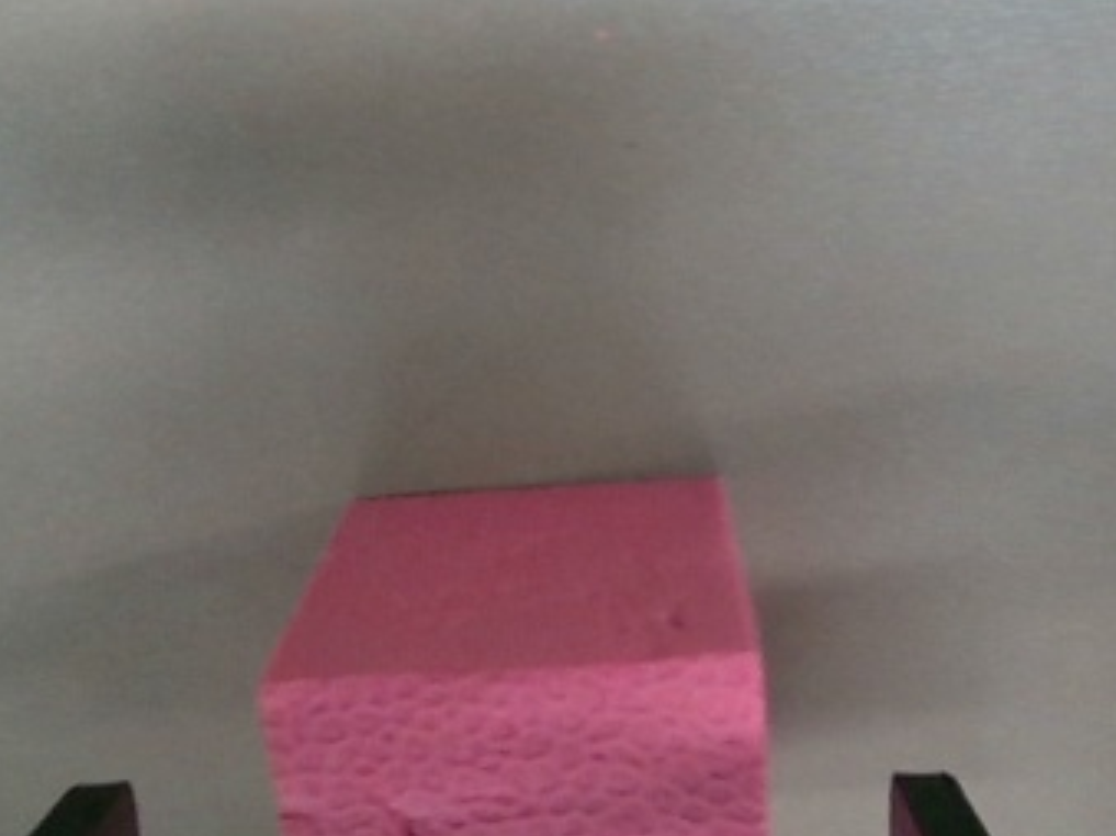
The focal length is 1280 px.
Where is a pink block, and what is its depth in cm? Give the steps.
Location: (515, 712)
Edges: (282, 798), (765, 773)
Apparent size = √((765 - 282)² + (798 - 773)²) = 484 px
Actual size ≈ 5.8 cm
Depth = focal length · actual size / apparent size = 1280 · 5.8 / 484 = 15.3 cm
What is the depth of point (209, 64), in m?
0.189
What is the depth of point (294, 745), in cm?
15.2
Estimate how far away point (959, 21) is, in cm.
18.7
